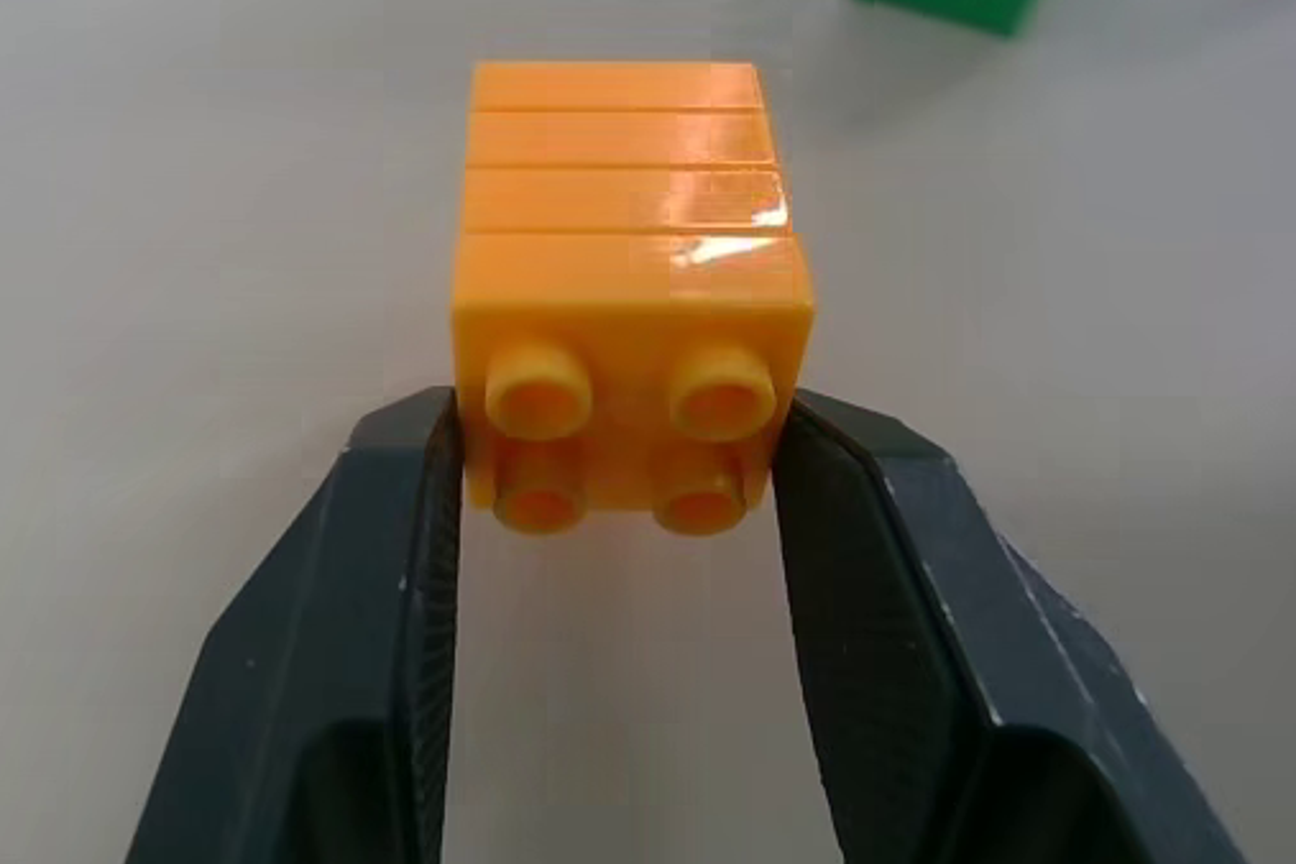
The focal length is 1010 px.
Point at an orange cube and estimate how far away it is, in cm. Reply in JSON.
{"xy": [635, 292], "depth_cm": 8.9}
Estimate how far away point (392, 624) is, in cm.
6.4
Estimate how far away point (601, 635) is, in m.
0.093
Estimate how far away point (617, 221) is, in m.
0.097
